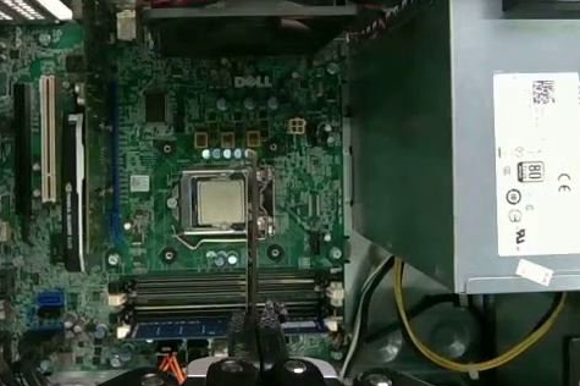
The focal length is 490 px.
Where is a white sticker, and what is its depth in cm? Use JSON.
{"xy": [545, 180], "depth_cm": 20.6}
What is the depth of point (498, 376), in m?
0.341
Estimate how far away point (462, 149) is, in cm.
20.6
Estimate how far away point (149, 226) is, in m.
0.343
